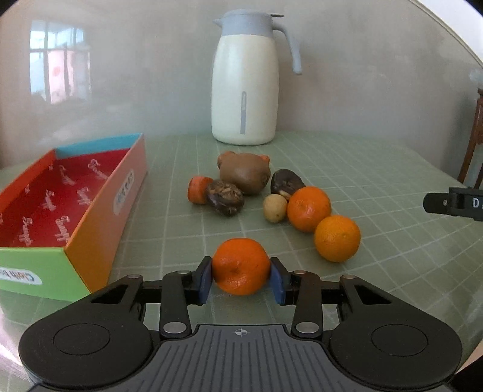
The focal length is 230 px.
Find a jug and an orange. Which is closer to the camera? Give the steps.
Jug: pixel (245, 67), depth ~ 32.5 cm
Orange: pixel (240, 266), depth ~ 12.5 cm
Comparison: 12.5 < 32.5
Answer: orange
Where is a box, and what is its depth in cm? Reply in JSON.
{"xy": [64, 213], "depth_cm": 21.3}
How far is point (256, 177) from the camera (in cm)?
24.0
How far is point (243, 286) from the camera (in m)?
0.124
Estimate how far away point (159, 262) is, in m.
0.171
